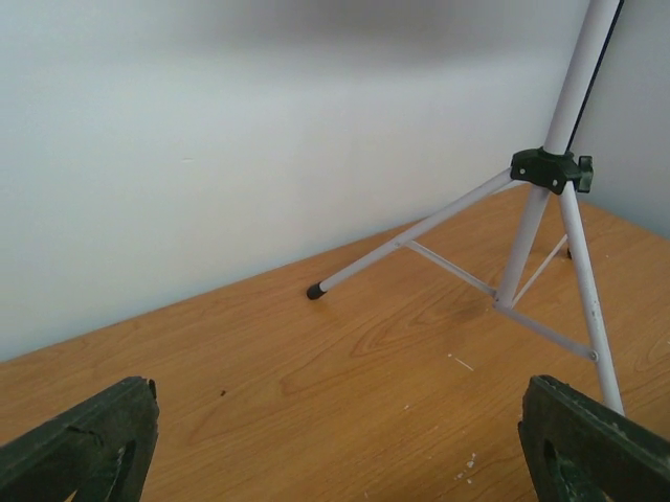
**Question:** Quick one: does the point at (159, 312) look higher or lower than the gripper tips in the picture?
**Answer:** higher

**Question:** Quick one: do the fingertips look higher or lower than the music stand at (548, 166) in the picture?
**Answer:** lower

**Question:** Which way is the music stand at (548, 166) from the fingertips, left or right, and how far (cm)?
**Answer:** right 19.0

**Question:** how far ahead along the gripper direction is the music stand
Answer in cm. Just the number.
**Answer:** 29.5

